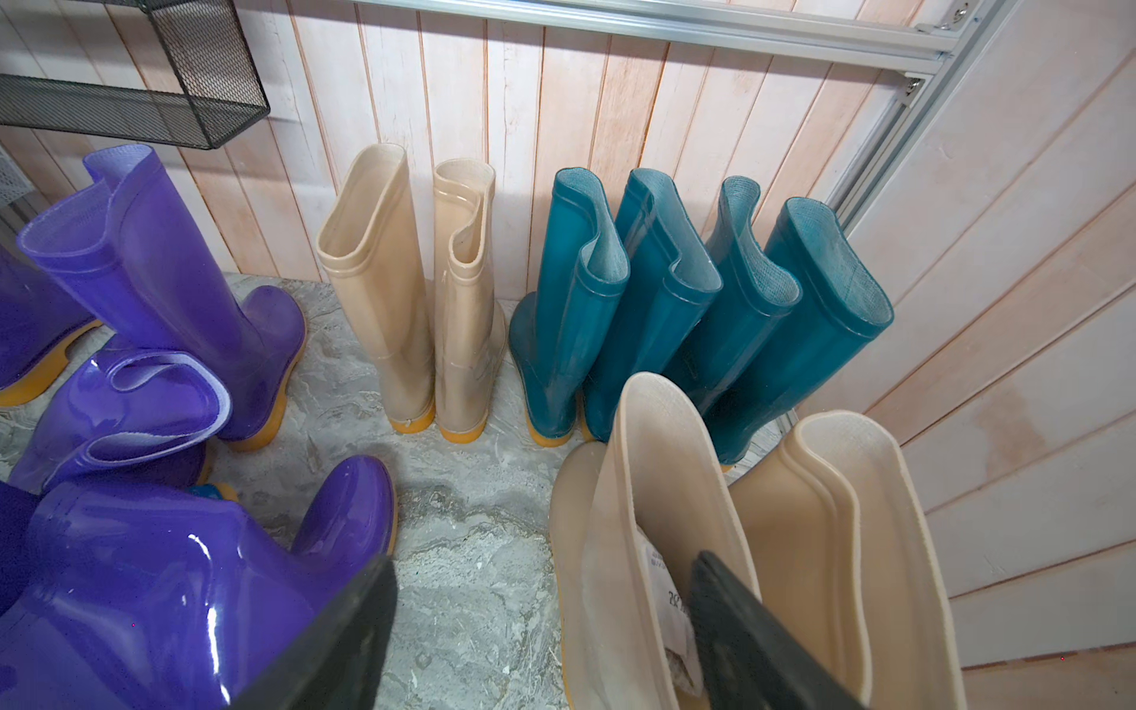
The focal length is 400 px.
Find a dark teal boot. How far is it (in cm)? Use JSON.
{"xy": [577, 270], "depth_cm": 31.3}
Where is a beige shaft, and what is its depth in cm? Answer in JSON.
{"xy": [368, 235], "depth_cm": 29.7}
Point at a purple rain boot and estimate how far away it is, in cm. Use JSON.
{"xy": [116, 242], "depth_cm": 27.7}
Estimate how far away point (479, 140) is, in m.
0.531
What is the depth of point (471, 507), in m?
0.447
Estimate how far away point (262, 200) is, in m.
0.600
